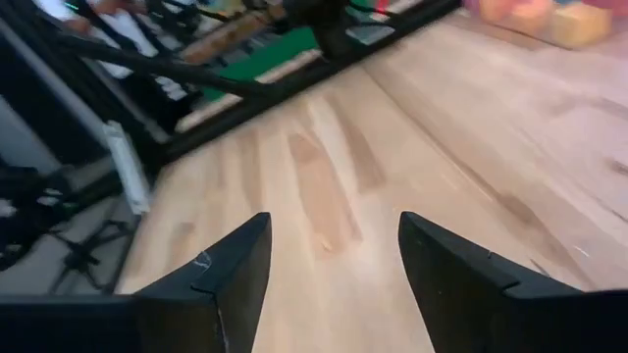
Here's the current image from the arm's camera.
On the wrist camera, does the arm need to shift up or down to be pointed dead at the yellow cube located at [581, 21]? up
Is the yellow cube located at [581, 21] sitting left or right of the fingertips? right
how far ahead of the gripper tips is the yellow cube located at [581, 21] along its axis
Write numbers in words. two hundred thirty-three millimetres
